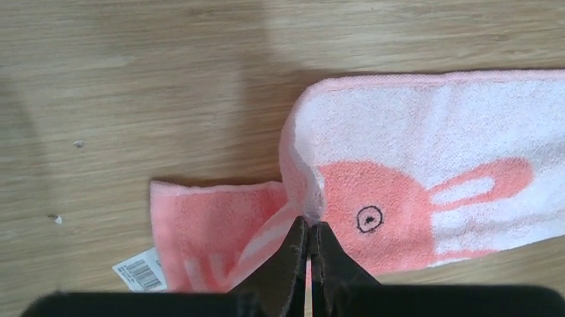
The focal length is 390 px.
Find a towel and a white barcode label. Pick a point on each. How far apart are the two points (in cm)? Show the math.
Towel: pixel (480, 137), depth ~ 25.9 cm
White barcode label: pixel (141, 272), depth ~ 25.5 cm
Offset in the image plane ~ 24.0 cm
Depth offset = 25.9 - 25.5 = 0.4 cm
Straight-line distance = sqrt(offset in the image plane**2 + depth offset**2) = sqrt(24.0**2 + 0.4**2) = 24.0 cm
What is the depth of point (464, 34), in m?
0.216
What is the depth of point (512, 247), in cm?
33.3
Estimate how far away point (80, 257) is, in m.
0.236
